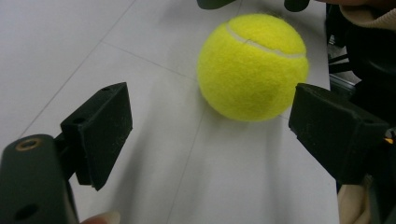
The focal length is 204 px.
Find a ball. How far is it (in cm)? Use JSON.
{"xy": [252, 65], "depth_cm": 10.2}
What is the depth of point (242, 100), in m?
0.110
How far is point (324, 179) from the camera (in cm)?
14.6
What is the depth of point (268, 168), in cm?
14.0
